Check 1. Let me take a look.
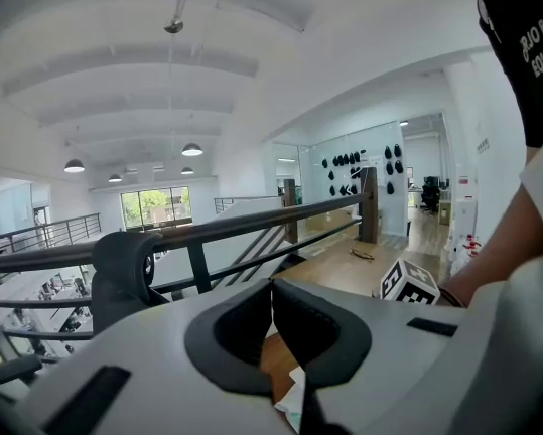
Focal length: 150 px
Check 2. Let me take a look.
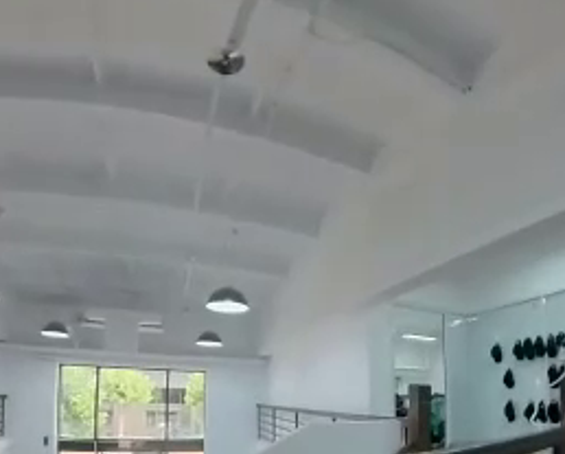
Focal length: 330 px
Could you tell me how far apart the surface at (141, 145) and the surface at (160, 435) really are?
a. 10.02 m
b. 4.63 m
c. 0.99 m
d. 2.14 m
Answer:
b
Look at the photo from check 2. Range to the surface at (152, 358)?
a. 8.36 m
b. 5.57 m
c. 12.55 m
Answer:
b
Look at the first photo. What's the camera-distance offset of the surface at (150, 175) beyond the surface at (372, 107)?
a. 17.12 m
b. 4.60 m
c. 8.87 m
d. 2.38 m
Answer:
d
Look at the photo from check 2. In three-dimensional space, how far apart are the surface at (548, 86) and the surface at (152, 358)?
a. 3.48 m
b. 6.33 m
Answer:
b
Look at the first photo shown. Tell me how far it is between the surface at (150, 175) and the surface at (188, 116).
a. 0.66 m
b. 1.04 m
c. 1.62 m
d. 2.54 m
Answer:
d
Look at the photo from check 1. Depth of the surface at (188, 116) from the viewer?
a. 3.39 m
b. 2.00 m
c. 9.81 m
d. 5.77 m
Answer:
a
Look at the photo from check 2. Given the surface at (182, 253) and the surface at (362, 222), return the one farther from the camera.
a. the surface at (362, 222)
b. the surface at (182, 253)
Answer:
b
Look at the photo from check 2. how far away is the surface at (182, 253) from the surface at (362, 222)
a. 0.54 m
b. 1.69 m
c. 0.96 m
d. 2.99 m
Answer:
d
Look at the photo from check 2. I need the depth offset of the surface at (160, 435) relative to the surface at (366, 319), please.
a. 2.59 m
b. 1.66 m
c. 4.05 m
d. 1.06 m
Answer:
b
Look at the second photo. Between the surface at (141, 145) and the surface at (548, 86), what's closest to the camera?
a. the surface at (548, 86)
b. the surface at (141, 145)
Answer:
a
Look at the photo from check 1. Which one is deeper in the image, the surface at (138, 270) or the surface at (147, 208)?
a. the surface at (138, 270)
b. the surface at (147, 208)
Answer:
b
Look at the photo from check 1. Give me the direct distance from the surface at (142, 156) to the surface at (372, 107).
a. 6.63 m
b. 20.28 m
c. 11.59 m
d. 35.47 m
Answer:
a
